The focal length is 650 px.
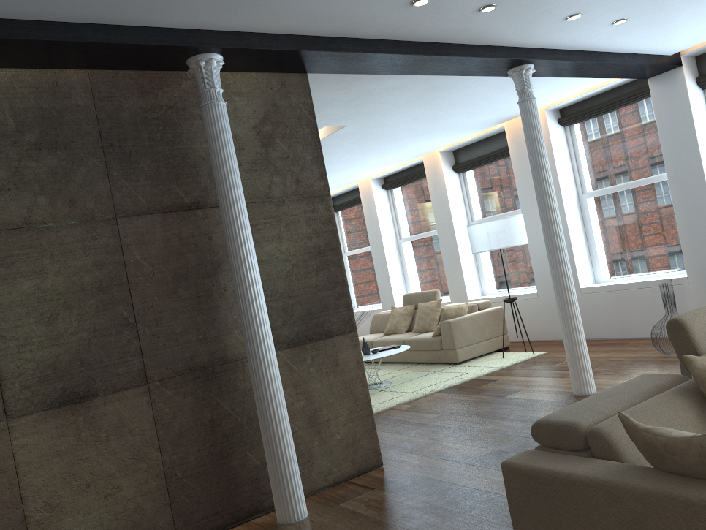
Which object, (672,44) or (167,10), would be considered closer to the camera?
(167,10)

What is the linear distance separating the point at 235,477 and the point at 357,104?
3687 mm

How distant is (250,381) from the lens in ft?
13.8

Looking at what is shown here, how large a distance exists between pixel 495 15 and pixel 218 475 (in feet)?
11.8

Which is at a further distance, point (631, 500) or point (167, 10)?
point (167, 10)

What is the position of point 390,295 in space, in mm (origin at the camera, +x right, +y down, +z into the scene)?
(671, 548, 11570)

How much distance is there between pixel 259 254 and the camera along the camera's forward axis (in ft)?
14.2

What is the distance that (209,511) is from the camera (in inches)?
155

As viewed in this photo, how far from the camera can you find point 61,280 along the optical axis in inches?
143

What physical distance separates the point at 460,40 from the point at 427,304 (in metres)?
4.99

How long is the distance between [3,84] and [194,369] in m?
1.96

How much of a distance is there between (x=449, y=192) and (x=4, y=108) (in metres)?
7.31

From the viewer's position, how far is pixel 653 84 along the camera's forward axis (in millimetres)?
7128

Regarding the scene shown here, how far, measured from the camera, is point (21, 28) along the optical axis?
3.28 m

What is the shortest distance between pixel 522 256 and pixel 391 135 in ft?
9.28

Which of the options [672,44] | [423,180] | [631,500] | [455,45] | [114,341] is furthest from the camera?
[423,180]

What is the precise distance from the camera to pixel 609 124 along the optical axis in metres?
8.02

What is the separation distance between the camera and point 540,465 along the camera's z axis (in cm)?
238

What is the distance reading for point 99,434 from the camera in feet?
12.0

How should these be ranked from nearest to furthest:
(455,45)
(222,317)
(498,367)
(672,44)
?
(222,317), (455,45), (672,44), (498,367)

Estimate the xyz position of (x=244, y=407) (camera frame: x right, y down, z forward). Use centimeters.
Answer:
(-70, 91, 415)

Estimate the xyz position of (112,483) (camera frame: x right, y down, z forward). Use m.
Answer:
(-1.36, 1.24, 3.66)

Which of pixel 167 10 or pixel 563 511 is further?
pixel 167 10
